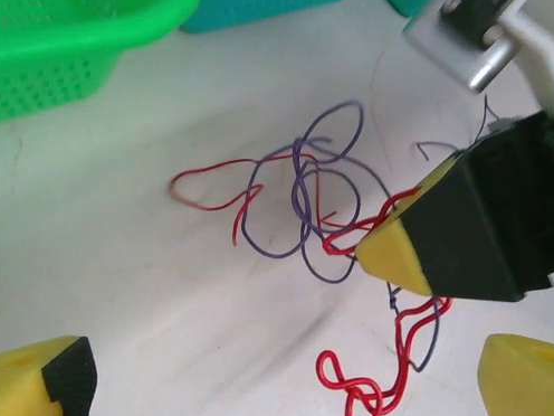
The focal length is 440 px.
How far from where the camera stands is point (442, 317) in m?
0.322

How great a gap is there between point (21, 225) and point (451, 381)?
0.284 m

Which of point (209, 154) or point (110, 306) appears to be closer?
point (110, 306)

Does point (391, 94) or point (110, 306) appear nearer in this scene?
point (110, 306)

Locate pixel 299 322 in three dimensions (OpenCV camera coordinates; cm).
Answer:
(1.4, 7.0, 27.0)

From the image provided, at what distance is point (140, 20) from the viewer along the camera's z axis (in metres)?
0.186

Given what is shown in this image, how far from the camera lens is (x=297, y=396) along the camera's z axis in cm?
25.1

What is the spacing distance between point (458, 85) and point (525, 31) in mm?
337

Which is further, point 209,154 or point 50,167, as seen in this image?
point 209,154

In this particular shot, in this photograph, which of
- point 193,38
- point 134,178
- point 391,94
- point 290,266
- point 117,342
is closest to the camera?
point 117,342

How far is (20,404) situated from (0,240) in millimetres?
173

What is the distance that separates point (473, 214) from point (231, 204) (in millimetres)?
155

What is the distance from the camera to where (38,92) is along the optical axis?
0.215 metres

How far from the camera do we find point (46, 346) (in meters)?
0.088

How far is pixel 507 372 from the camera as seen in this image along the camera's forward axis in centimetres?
8.5

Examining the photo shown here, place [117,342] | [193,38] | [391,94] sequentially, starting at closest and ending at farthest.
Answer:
[117,342]
[193,38]
[391,94]

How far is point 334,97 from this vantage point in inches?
14.50

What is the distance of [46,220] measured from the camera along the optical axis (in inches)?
9.01

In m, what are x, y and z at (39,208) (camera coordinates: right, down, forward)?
(-0.125, 0.000, 0.230)

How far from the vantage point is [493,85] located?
1.635ft

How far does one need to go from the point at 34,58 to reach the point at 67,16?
0.138 m

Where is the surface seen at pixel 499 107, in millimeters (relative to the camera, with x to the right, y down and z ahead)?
(250, -112, 484)

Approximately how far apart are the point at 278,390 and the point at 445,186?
0.489ft
